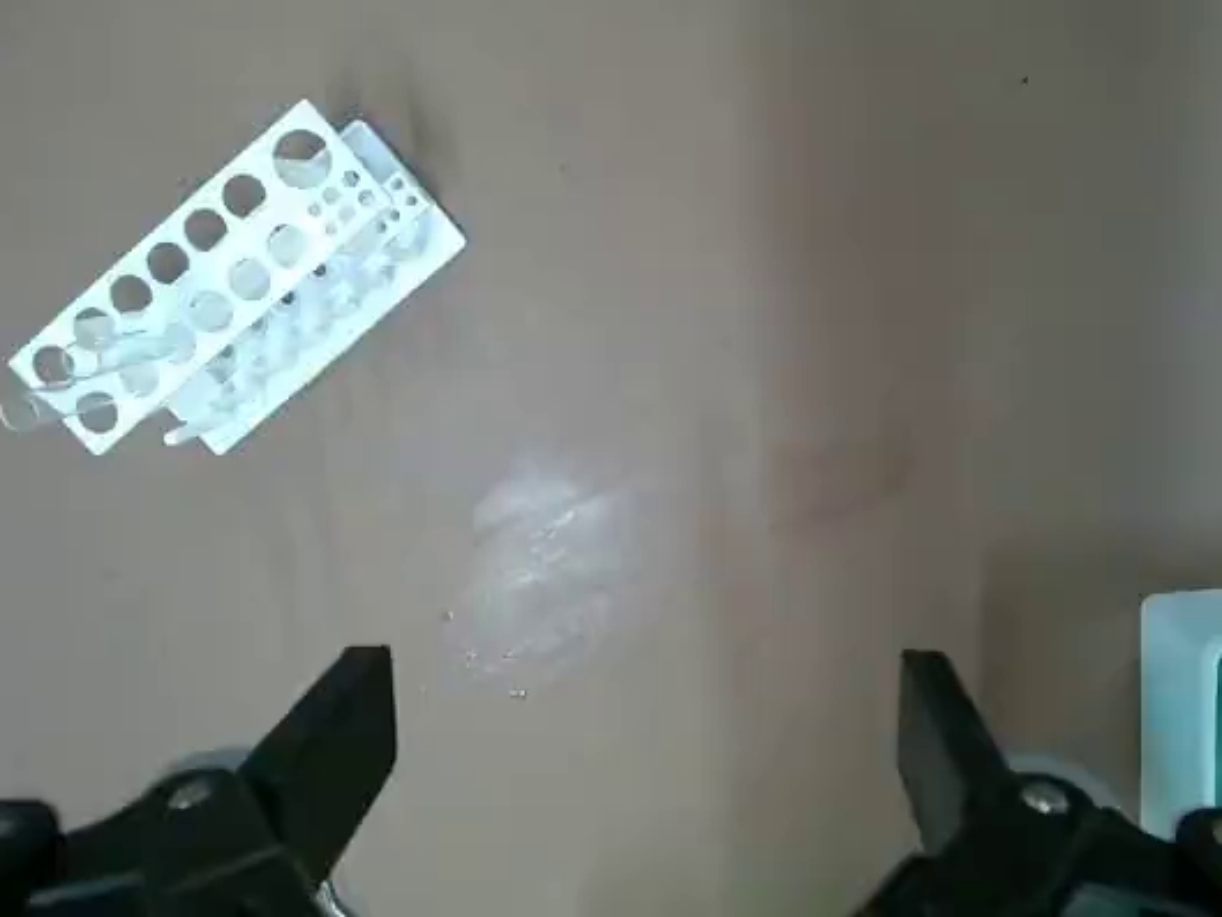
So how far away from us is the rack in this picture? Give it in metres. Roughly is fine. Number only.
Answer:
0.48
Determine the length of the rack. Give it in metres. Roughly is fine. Number only.
Answer:
0.24
